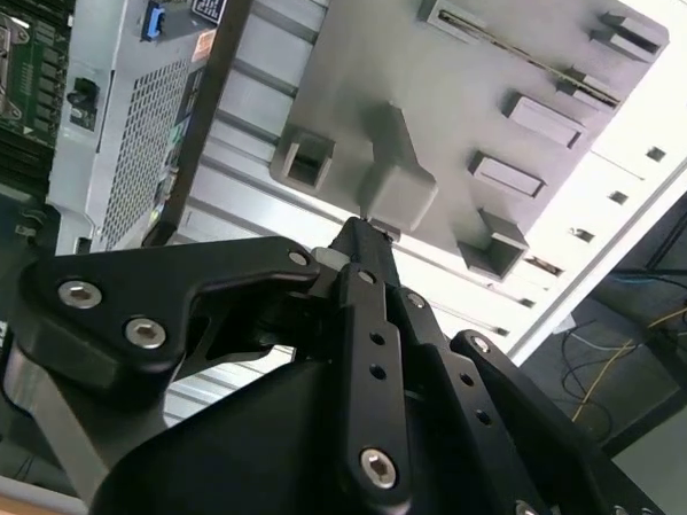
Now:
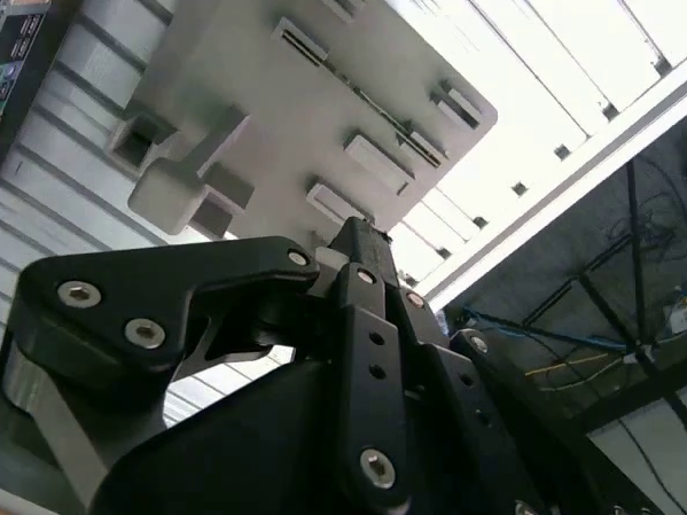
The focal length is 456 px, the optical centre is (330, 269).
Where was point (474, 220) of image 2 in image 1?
[649, 154]
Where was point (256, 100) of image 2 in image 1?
[409, 91]
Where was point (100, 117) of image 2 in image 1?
[258, 151]
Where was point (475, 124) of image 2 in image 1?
[655, 48]
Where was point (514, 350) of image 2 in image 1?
[640, 298]
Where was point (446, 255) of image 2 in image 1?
[622, 199]
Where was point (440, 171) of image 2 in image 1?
[615, 110]
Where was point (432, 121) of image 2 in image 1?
[596, 60]
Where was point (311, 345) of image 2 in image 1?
on the gripper
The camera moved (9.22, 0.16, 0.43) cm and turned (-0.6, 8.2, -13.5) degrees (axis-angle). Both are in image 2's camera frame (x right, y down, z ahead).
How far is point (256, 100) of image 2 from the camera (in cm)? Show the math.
In image 1: (409, 91)
Lens distortion: small
Without the rotation = (409, 91) rotated by (0.6, -8.2, 13.5) degrees = (383, 105)
Parallax in x = 383 - 256 = 127 px
Pixels from centre = 383 - 330 = 53 px
Depth = (focal length * move right - pixels from centre * move ahead) / parallax = (456 * 9.22 - 53 * 0.43) / 127 = (4204.32 - 22.79) / 127 = 4181.53 / 127 = 32.9 cm
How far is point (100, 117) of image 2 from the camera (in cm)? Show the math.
In image 1: (258, 151)
Lens distortion: small
Without the rotation = (258, 151) rotated by (0.6, -8.2, 13.5) degrees = (221, 121)
Parallax in x = 221 - 100 = 121 px
Pixels from centre = 221 - 330 = -109 px
Depth = (focal length * move right - pixels from centre * move ahead) / parallax = (456 * 9.22 - (-109) * 0.43) / 121 = (4204.32 - (-46.87)) / 121 = 4251.19 / 121 = 35.1 cm
